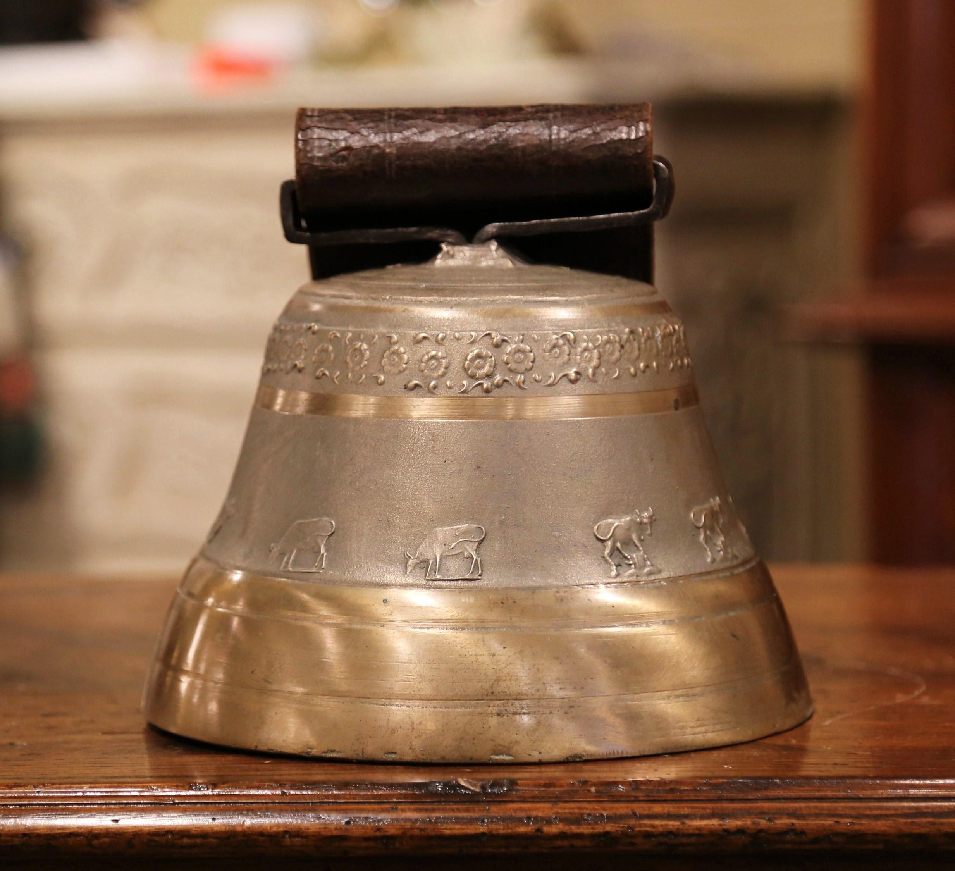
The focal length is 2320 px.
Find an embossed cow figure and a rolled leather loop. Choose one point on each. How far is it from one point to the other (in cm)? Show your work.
Embossed cow figure: at (448, 548), depth ≈ 73.6 cm
Rolled leather loop: at (475, 178), depth ≈ 77.5 cm
Gap in the image plane ≈ 12.2 cm
Depth gap = 77.5 - 73.6 = 3.9 cm
Straight-line distance = sqrt(gap in the image plane^2 + depth gap^2) = sqrt(12.2^2 + 3.9^2) = 12.8 cm
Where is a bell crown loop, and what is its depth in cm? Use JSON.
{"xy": [488, 229], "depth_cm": 78.4}
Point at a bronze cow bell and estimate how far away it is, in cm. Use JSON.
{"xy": [475, 474], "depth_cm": 74.2}
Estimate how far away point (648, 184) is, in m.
0.779
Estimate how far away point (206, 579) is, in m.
0.772
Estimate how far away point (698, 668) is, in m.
0.745
